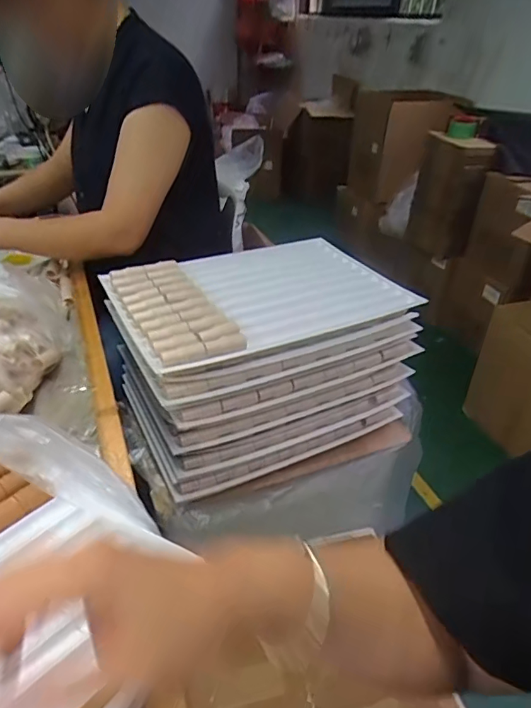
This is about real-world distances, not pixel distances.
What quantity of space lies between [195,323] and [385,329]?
1.014ft

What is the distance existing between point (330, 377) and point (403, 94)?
2187mm

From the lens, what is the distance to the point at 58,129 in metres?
1.302

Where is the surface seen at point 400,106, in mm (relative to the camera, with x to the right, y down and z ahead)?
(688, -1256, 2450)

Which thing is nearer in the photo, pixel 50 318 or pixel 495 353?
pixel 50 318

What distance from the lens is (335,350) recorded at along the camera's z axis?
29.19 inches

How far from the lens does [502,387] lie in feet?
5.300

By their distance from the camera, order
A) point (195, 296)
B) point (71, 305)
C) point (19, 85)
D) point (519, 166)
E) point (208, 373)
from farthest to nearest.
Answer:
point (519, 166), point (19, 85), point (71, 305), point (195, 296), point (208, 373)

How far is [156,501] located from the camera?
78.4 cm

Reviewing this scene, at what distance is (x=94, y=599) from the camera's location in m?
0.211

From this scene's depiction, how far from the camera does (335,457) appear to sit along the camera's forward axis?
0.883m

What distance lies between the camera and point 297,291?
806 millimetres

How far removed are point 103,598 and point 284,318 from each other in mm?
540

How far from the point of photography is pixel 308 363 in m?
0.728

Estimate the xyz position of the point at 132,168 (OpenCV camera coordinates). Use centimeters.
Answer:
(-23.8, -33.2, 86.2)

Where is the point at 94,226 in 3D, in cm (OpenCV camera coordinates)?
(-32.0, -23.8, 90.3)

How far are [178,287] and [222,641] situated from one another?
0.591 m

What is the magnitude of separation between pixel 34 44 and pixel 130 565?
4.179 feet

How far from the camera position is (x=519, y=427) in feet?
5.438

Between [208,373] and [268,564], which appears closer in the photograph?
[268,564]

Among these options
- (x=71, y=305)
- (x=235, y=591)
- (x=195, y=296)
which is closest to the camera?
(x=235, y=591)

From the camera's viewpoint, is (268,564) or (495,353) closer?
(268,564)

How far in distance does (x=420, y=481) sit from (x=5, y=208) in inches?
52.07
